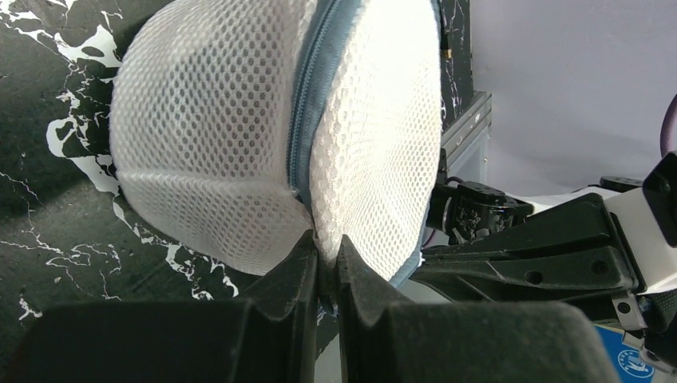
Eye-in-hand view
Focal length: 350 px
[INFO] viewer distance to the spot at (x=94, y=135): 194 millimeters.
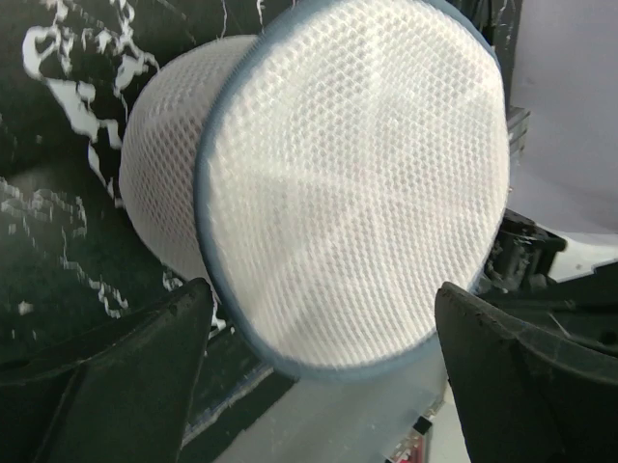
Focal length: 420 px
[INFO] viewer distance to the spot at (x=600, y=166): 582 millimeters.
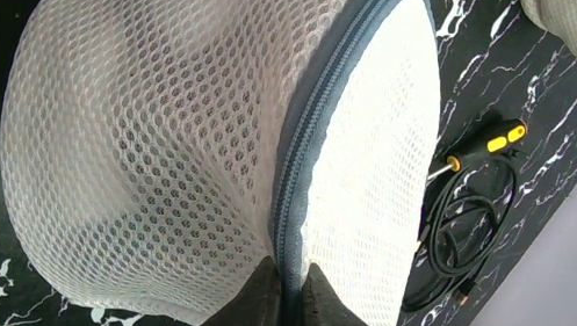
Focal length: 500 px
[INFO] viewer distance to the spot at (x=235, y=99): 133 millimeters.
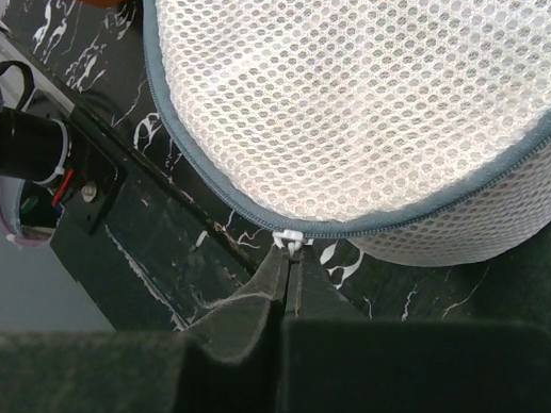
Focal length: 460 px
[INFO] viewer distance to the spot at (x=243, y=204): 145 millimeters.
